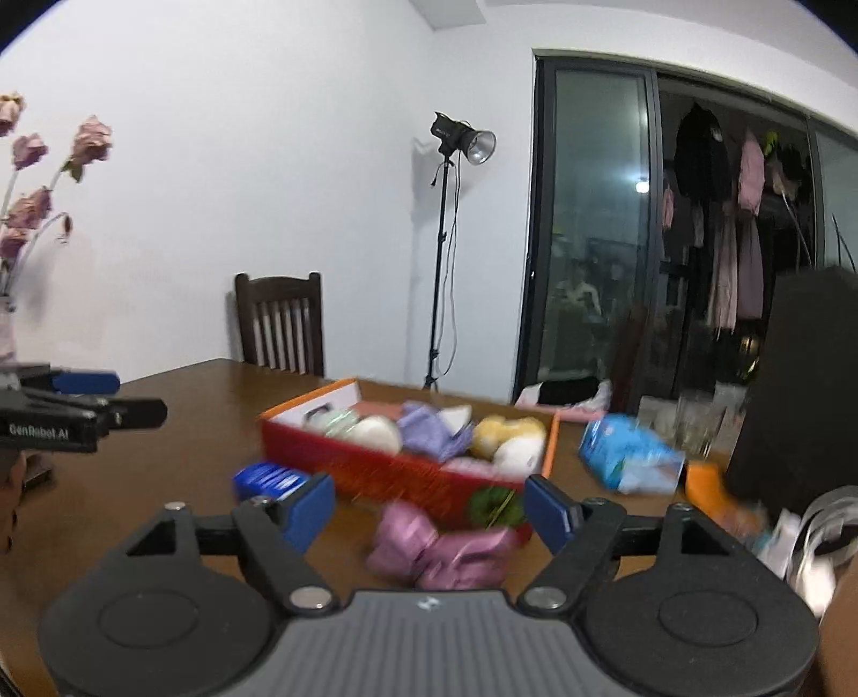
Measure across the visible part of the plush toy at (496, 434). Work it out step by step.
Physical size ≈ 9.5 cm
Edge pixels: (471, 444), (538, 420)
Apparent size = √((538 - 471)² + (444 - 420)²) = 71 px
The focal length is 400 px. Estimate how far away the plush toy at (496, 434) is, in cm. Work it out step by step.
Depth = focal length × physical size / apparent size = 400 × 9.5 / 71 = 53.5 cm
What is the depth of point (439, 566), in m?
0.266
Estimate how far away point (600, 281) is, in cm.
182.4
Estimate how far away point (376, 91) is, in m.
1.354
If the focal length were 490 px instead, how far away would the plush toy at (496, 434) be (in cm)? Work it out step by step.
Depth = focal length × physical size / apparent size = 490 × 9.5 / 71 = 65.6 cm
